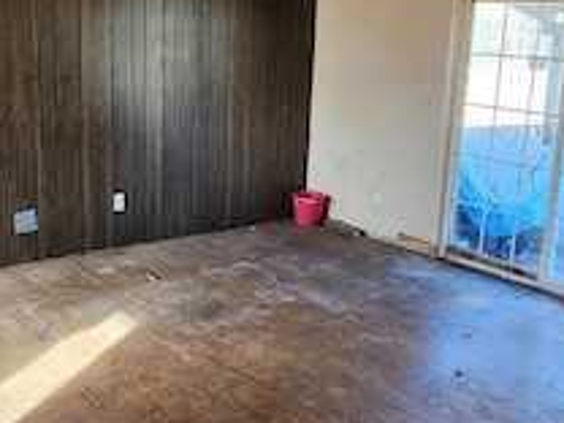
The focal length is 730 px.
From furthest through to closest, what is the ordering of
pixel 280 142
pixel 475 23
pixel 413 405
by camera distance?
pixel 280 142
pixel 475 23
pixel 413 405

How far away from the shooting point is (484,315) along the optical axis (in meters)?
3.98

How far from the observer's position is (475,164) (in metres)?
4.76

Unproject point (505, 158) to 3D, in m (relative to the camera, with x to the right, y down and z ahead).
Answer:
(1.46, -0.34, 4.57)

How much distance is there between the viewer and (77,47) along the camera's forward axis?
15.3 feet

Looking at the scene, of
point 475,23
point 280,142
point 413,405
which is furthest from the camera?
point 280,142

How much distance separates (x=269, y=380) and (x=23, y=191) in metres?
2.28

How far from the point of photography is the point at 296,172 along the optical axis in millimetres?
6026

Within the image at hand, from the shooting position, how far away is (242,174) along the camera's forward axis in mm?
5699

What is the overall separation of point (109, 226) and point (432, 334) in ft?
7.92

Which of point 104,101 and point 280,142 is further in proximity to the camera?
point 280,142

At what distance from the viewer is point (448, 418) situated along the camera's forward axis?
113 inches

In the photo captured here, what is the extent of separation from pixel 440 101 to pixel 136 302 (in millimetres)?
2400

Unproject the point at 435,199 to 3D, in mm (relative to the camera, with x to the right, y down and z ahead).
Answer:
(1092, -88, 5014)

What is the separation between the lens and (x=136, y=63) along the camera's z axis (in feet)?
16.2

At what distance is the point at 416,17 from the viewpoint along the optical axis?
4.96m

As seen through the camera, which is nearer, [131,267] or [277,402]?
[277,402]

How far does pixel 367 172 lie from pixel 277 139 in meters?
0.81

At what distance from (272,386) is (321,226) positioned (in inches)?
110

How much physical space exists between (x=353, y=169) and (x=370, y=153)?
0.75 ft

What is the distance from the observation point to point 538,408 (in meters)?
2.96

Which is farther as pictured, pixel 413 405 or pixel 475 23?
pixel 475 23

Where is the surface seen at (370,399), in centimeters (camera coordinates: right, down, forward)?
(38, 78, 301)
